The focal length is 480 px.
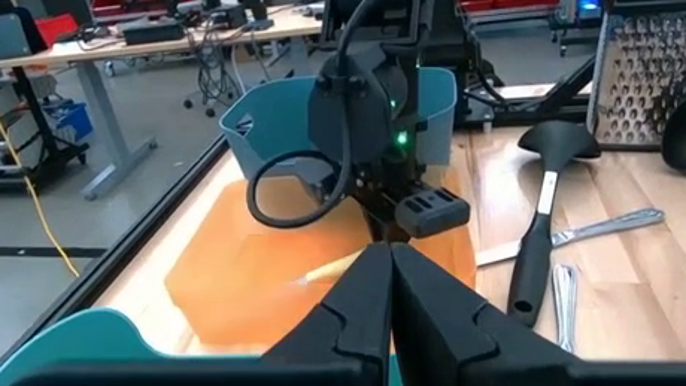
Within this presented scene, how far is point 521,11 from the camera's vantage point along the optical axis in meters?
3.77

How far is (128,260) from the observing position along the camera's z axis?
556 millimetres

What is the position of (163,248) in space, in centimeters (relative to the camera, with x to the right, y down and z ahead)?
(-21.2, 6.5, 57.1)

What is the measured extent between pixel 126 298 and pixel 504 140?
1.751ft

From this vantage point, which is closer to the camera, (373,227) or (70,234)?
(373,227)

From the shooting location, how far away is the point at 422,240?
19.25 inches

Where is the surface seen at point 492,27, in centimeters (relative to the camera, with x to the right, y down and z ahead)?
(124.6, -137.8, 397.0)

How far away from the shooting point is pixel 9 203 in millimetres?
2747

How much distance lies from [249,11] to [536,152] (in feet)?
6.69

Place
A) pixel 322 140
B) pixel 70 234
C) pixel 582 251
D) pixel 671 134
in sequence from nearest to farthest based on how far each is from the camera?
pixel 322 140 → pixel 582 251 → pixel 671 134 → pixel 70 234

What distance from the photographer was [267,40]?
2036 mm

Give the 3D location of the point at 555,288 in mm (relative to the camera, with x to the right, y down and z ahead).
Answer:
(188, 84, 426)

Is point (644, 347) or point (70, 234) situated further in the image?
point (70, 234)

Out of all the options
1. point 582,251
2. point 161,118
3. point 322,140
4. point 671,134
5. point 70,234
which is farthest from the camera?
point 161,118

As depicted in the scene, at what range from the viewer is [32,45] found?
7.512 feet

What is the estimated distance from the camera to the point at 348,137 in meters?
0.33

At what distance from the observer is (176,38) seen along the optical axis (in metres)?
2.16

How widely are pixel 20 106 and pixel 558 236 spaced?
306.9cm

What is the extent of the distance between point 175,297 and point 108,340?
93mm

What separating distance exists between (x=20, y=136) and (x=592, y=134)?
9.771 feet

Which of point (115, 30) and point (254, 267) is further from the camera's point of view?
point (115, 30)

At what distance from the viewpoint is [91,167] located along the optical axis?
9.904 ft

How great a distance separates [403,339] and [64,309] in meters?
0.49
